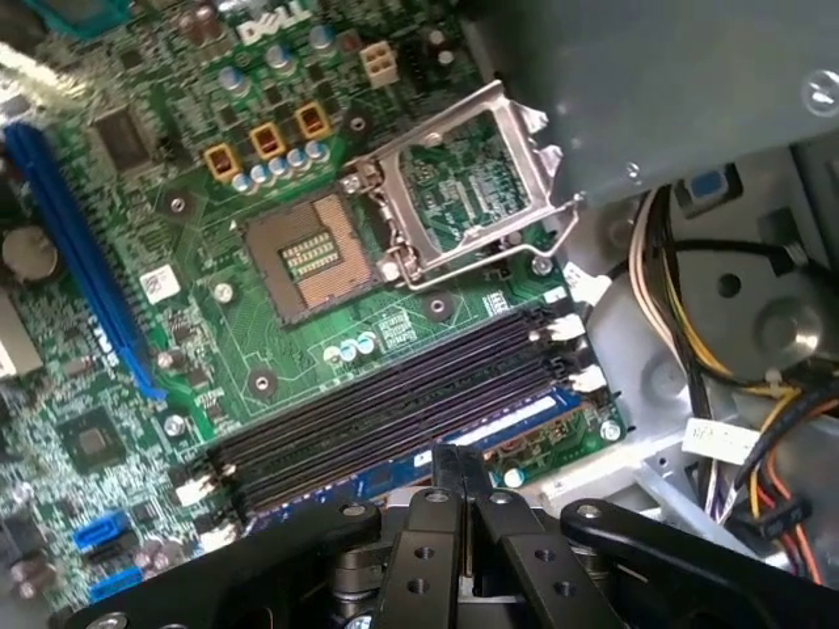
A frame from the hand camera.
The blue drive bracket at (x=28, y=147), when compared with the motherboard at (x=240, y=340) in the photo, sits on the left.
the on-screen vertical direction for getting the blue drive bracket to the motherboard at (x=240, y=340) is down
